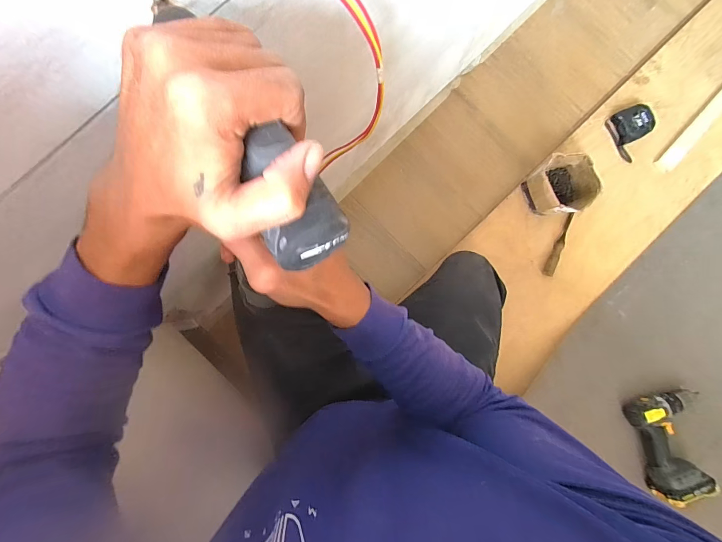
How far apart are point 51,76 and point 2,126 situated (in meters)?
0.045

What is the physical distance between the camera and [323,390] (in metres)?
0.544

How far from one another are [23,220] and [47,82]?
12.6cm

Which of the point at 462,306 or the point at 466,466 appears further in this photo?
the point at 462,306

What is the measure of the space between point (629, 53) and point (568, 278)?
62.8cm

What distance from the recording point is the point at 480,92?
884 mm

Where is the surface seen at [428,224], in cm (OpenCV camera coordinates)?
(17.3, -11.9, 86.0)

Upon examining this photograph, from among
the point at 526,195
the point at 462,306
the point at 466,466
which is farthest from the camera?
the point at 526,195

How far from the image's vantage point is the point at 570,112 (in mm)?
880

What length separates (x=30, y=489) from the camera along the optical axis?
0.210m

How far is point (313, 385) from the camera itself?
1.808 ft

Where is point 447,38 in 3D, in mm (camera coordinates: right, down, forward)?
(172, -458, 660)

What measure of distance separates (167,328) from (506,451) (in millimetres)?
644

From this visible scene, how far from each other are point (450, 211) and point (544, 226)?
0.231 meters

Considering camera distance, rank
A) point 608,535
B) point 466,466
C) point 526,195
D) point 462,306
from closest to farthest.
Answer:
point 608,535 < point 466,466 < point 462,306 < point 526,195

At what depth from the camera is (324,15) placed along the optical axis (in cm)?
34.7

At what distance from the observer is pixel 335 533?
0.243m

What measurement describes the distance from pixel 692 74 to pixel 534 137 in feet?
1.437

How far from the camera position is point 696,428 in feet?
2.701

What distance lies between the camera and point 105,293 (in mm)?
215

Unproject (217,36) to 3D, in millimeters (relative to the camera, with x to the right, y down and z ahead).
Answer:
(-74, -121, 173)

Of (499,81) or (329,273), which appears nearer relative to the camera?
(329,273)
